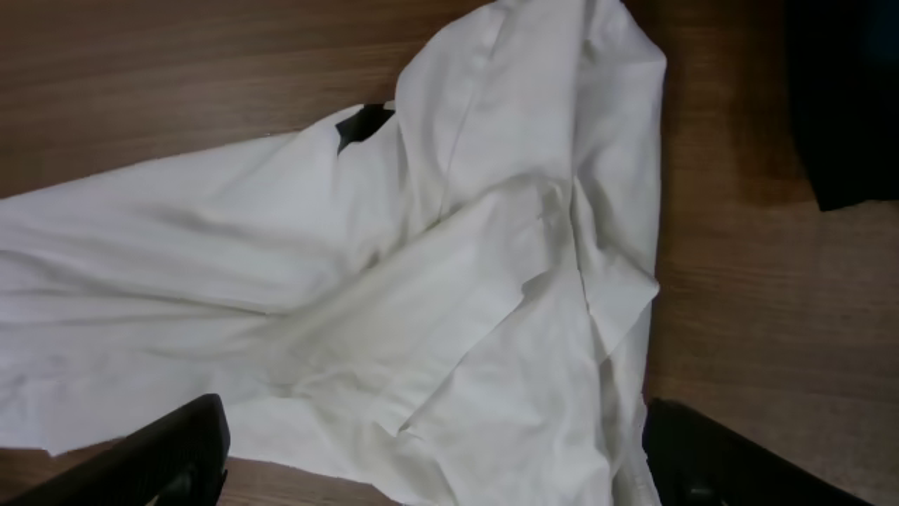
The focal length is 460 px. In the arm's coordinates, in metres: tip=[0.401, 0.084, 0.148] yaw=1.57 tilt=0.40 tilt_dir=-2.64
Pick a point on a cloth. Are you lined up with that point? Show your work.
Cloth: at (465, 281)
Spot straight below the gripper: (500, 300)
Error right in the image: about -0.018 m
Error up in the image: about 0.008 m
Image right, in the arm's axes = (cos(yaw), sin(yaw)) = (cos(1.57), sin(1.57)) = (0.001, 1.000)
Image up, in the arm's axes = (-sin(yaw), cos(yaw)) = (-1.000, 0.001)
Move = error right * image right + error up * image up = -0.018 * (0.001, 1.000) + 0.008 * (-1.000, 0.001) = (-0.008, -0.018) m
New position = tip + move = (0.401, 0.084) + (-0.008, -0.018) = (0.393, 0.066) m
Length of the move = sqrt((-0.008)^2 + (-0.018)^2) = 0.01970 m
Lined up (within 0.02 m)? 0.01970 < 0.02, so yes
